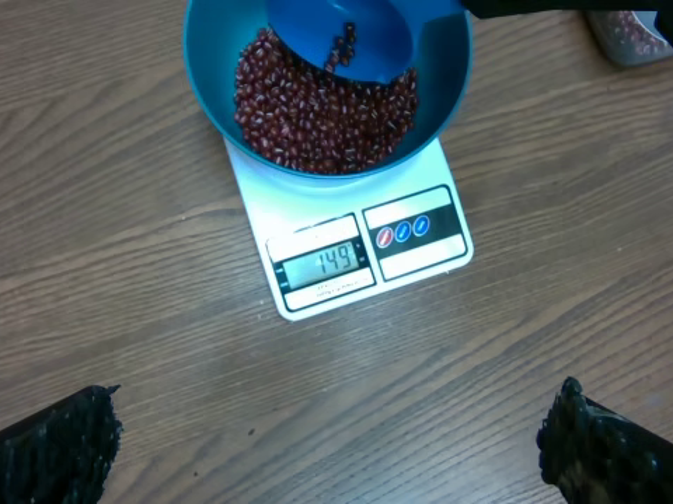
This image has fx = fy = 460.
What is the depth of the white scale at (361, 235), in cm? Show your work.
True size ≈ 15.2 cm
Edges: (254, 233), (450, 174)
Size in pixels = √((450 − 254)² + (233 − 174)²) = 205 px
Distance = focal length × true size ÷ size in pixels = 460 × 15.2 ÷ 205 = 34.1 cm
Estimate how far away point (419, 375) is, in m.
0.35
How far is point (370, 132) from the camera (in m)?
0.31
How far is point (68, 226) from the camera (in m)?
0.34
